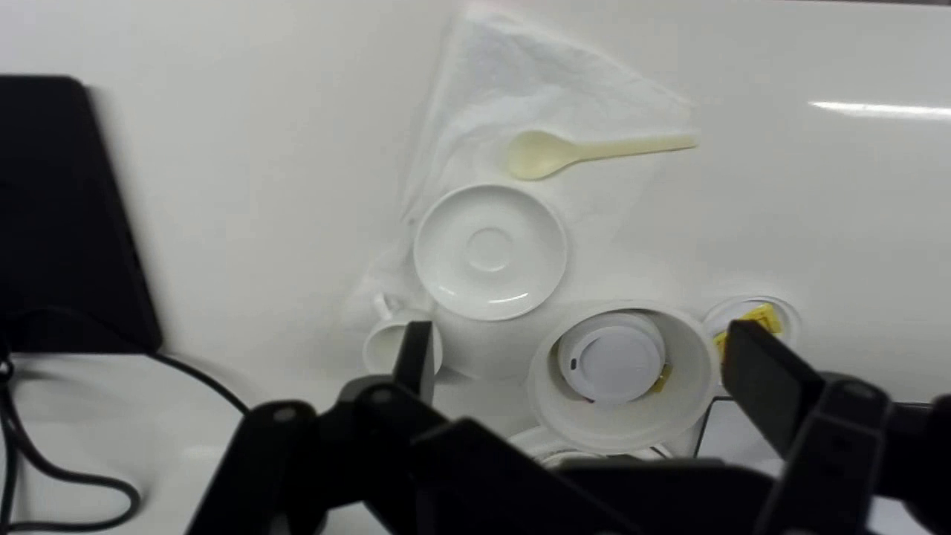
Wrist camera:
Does the white saucer at x=490, y=247 measure less than 9.2 centimeters from side to side? (yes/no) no
